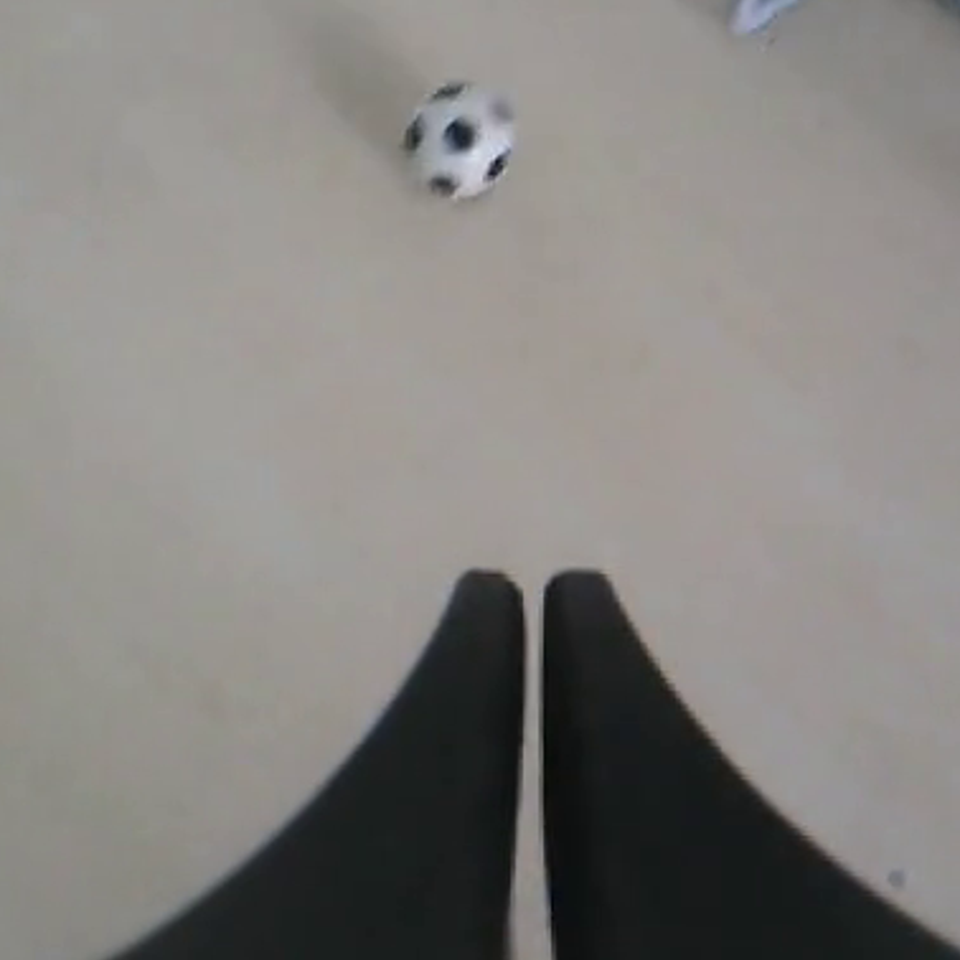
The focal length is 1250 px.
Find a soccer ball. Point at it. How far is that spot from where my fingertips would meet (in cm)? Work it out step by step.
Where the fingertips would meet: pixel (549, 659), depth ≈ 12.0 cm
Soccer ball: pixel (460, 135), depth ≈ 42.3 cm
Forward = object depth - fingertip depth = 42.3 - 12.0 = 30.3 cm
Right of the fingertips ≈ -3.1 cm
Down from the fingertips ≈ -9.7 cm
Distance = sqrt(forward^2 + right^2 + down^2) = sqrt(30.3^2 + (-3.1)^2 + (-9.7)^2) = 32.0 cm
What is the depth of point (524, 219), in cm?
43.5
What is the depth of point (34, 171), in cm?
42.0
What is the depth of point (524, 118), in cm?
46.2
